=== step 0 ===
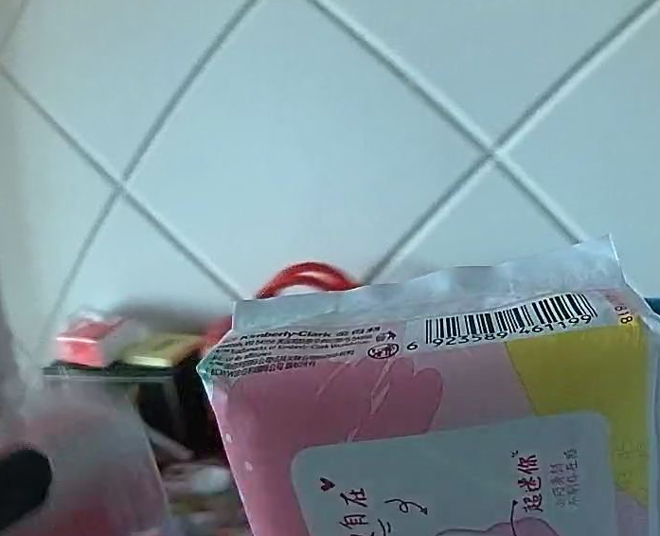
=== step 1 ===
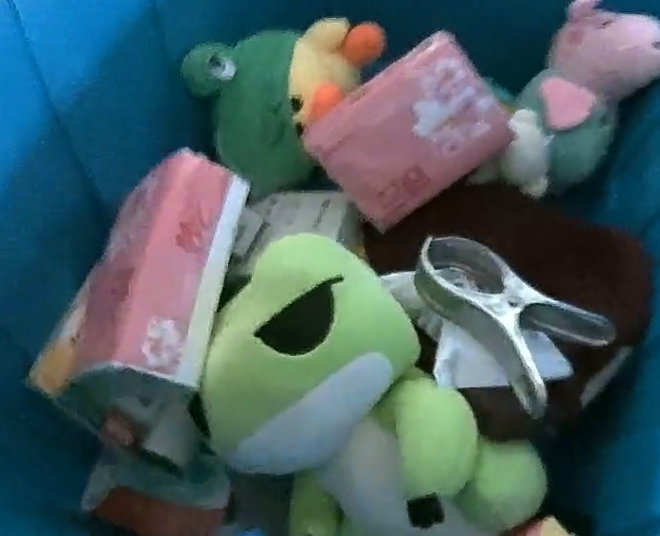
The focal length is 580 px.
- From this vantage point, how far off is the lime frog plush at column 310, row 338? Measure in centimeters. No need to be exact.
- Roughly 27 centimeters.
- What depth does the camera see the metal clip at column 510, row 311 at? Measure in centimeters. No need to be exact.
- Roughly 27 centimeters from the viewpoint.
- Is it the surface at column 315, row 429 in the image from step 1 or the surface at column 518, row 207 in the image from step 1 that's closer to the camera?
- The surface at column 315, row 429 in the image from step 1, I think.
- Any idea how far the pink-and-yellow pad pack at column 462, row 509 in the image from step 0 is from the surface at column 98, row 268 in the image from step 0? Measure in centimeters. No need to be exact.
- Estimated: 100 centimeters.
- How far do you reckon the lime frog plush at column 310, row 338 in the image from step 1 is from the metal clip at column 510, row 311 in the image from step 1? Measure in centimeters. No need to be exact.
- Roughly 10 centimeters.
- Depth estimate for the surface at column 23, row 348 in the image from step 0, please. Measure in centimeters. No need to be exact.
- That's 107 centimeters.
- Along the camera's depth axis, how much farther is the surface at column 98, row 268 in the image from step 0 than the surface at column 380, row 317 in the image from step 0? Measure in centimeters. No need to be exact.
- 88 centimeters more distance.
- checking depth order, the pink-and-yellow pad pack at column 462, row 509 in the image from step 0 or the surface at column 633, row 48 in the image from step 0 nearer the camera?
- The pink-and-yellow pad pack at column 462, row 509 in the image from step 0, I think.
